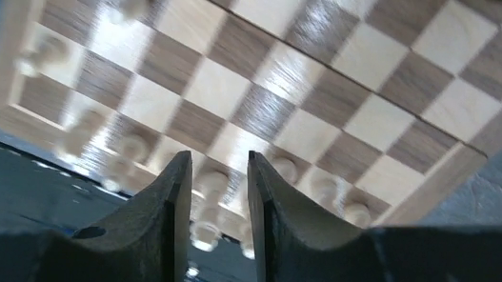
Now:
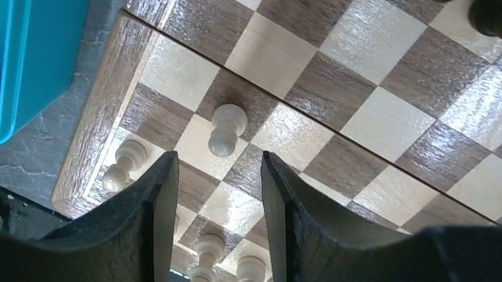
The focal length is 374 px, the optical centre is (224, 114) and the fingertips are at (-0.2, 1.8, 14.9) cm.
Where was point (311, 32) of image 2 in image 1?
out of view
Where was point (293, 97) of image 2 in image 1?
out of view
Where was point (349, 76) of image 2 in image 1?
out of view
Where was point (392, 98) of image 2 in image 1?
out of view
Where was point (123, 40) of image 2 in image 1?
out of view
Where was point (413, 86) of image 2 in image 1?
out of view
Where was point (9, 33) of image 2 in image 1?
out of view
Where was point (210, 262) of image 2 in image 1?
[131, 155]
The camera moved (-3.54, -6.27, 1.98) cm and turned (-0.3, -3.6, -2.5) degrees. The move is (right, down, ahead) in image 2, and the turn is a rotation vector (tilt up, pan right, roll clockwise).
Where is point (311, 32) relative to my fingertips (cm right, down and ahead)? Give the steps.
Match in image 1: out of view, so can't triangulate
Depth by eye ≈ 15.2 cm
Right of the camera = (x − centre x) × depth / focal length = (311 − 224) × 15.2 / 374 = 3.5 cm
Down from the camera = (y − centre y) × depth / focal length = (32 − 114) × 15.2 / 374 = -3.3 cm
Offset = (right, down, depth) − fingertips = (3.5, -3.3, 15.2) − (-0.2, 1.8, 14.9) = (3.7, -5.1, 0.3) cm
Would the fingertips close on that exact spot? no
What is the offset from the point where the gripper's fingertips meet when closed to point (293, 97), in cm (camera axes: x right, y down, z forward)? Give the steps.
Match in image 1: out of view, so can't triangulate
Depth by eye ≈ 16.8 cm
Right of the camera = (x − centre x) × depth / focal length = (293 − 224) × 16.8 / 374 = 3.1 cm
Down from the camera = (y − centre y) × depth / focal length = (97 − 114) × 16.8 / 374 = -0.8 cm
Offset = (right, down, depth) − fingertips = (3.1, -0.8, 16.8) − (-0.2, 1.8, 14.9) = (3.3, -2.6, 1.9) cm
Would the fingertips close on that exact spot? no
